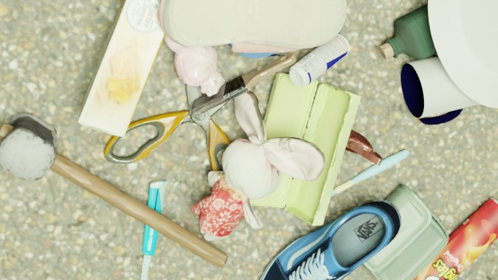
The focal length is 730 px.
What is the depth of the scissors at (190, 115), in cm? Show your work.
Edge pixels: (104, 156), (259, 74)
Real size across the line of sight ≈ 23.1 cm
Size in the image = sqrt((259 - 104)^2 + (156 - 74)^2) = 175 px
Distance = focal length * real size / size in the image = 730 * 23.1 / 175 = 96.4 cm
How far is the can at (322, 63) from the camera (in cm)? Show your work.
Edge pixels: (291, 81), (347, 40)
Real size across the line of sight ≈ 9.2 cm
Size in the image = sqrt((347 - 291)^2 + (81 - 40)^2) = 69 px
Distance = focal length * real size / size in the image = 730 * 9.2 / 69 = 97.3 cm
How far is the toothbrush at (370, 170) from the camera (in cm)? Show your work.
Edge pixels: (332, 190), (409, 152)
Real size across the line of sight ≈ 12.3 cm
Size in the image = sqrt((409 - 332)^2 + (190 - 152)^2) = 86 px
Distance = focal length * real size / size in the image = 730 * 12.3 / 86 = 104.4 cm
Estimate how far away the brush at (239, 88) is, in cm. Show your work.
Edge pixels: (189, 116), (289, 55)
Real size across the line of sight ≈ 15.0 cm
Size in the image = sqrt((289 - 189)^2 + (116 - 55)^2) = 117 px
Distance = focal length * real size / size in the image = 730 * 15.0 / 117 = 93.6 cm
